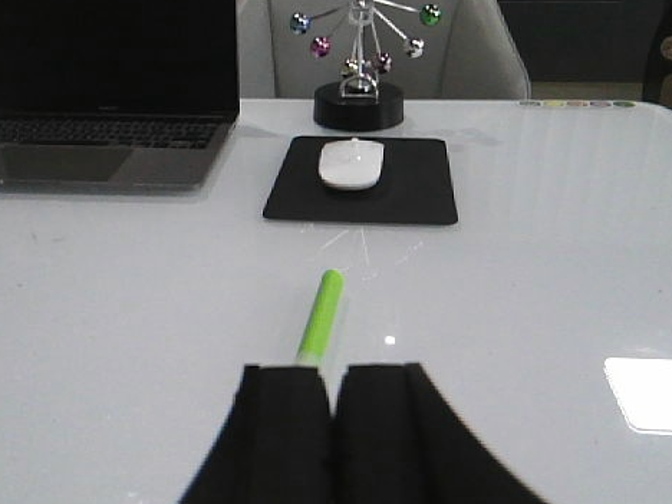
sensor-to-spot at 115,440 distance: 36.6 centimeters
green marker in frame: YES
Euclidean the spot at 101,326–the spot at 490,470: 40.3 centimeters
